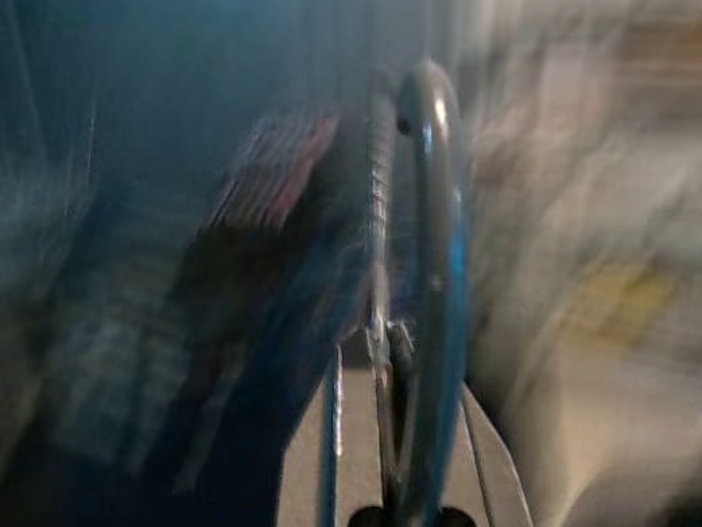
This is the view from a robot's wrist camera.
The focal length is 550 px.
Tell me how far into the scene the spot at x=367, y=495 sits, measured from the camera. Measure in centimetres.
Around 7 cm.
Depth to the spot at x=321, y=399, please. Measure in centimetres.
Around 8 cm.
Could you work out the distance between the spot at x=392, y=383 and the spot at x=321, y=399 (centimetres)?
Around 1 cm.
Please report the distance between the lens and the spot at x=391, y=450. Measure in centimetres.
Around 7 cm.
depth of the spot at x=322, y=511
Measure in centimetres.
Around 7 cm.
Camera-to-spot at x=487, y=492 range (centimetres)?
Around 7 cm.
